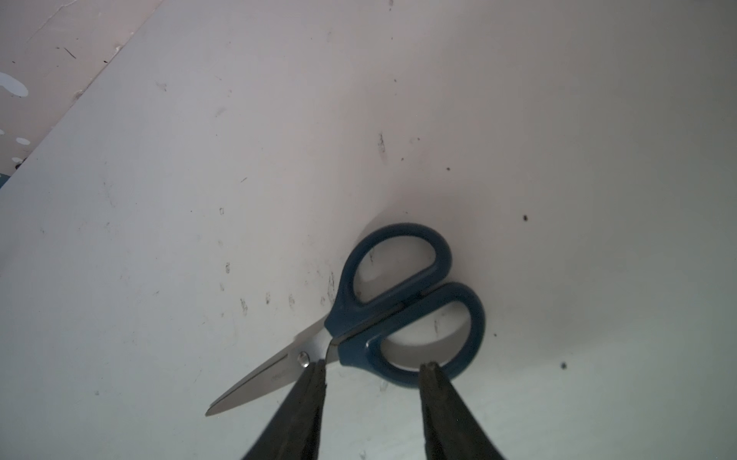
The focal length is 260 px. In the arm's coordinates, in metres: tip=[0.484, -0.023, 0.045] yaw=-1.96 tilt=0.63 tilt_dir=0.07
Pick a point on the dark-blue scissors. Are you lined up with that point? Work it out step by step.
Dark-blue scissors: at (346, 336)
Where the gripper would land if it went straight down: (384, 354)
Offset right in the picture ≈ -0.018 m
Offset up in the picture ≈ 0.005 m
Picture right, in the arm's axes = (cos(yaw), sin(yaw)) = (cos(-1.96), sin(-1.96)) = (-0.379, -0.925)
Picture up, in the arm's axes = (-sin(yaw), cos(yaw)) = (0.925, -0.379)
Move = offset right · picture right + offset up · picture up = -0.018 · (-0.379, -0.925) + 0.005 · (0.925, -0.379) = (0.011, 0.015) m
Goal = tip + move = (0.484, -0.023) + (0.011, 0.015) = (0.495, -0.008) m
Length of the move = √(0.011² + 0.015²) = 0.019 m
Lined up (within 0.02 m)? 0.019 < 0.02, so yes
